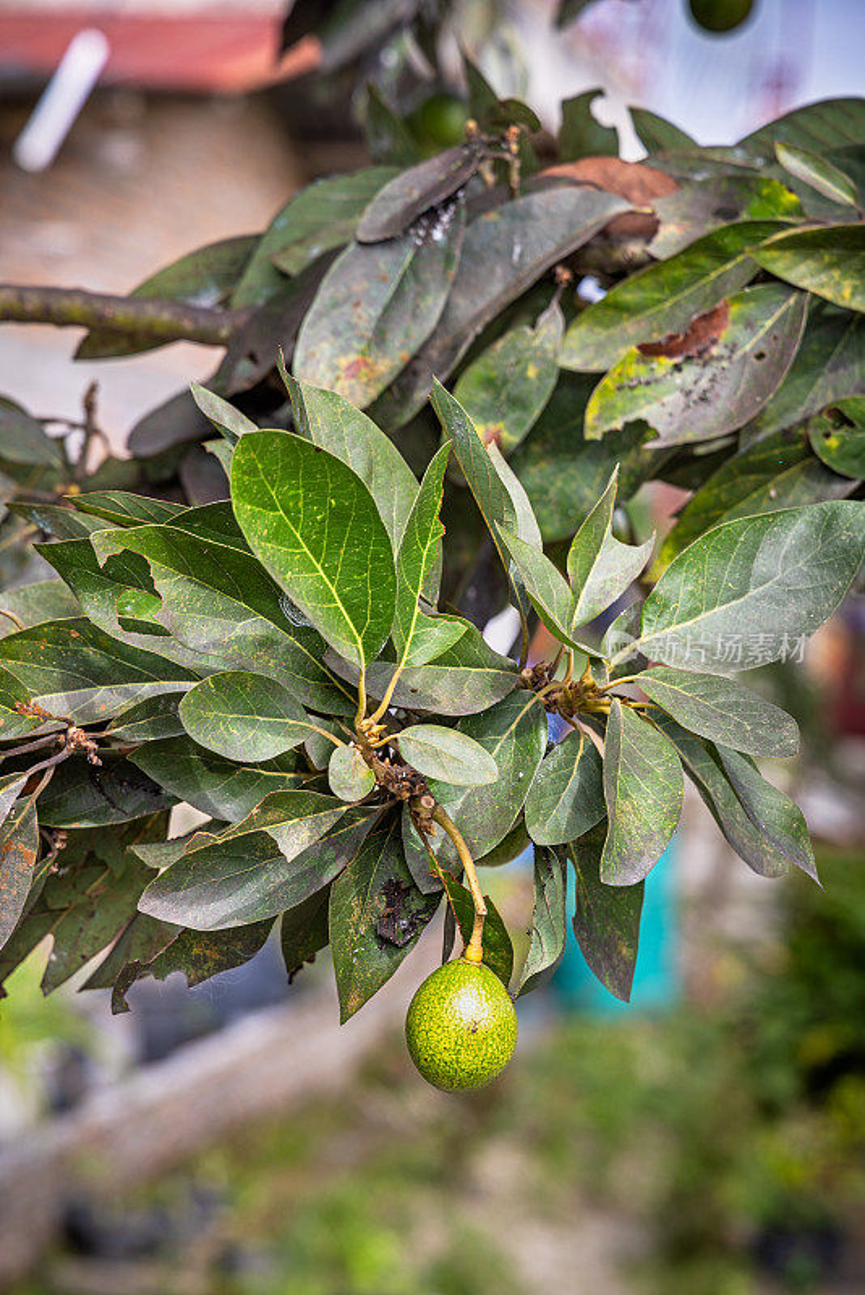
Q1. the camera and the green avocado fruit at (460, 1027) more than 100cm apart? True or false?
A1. false

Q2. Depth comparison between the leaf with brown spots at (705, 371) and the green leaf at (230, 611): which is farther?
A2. the leaf with brown spots

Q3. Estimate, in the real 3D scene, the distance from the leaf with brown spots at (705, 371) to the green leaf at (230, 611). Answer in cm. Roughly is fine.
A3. 32cm

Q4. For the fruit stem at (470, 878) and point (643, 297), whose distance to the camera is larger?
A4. point (643, 297)

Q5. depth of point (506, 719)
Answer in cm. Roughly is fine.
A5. 79cm

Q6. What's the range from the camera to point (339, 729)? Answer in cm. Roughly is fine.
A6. 78cm

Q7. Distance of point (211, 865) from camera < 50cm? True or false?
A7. false

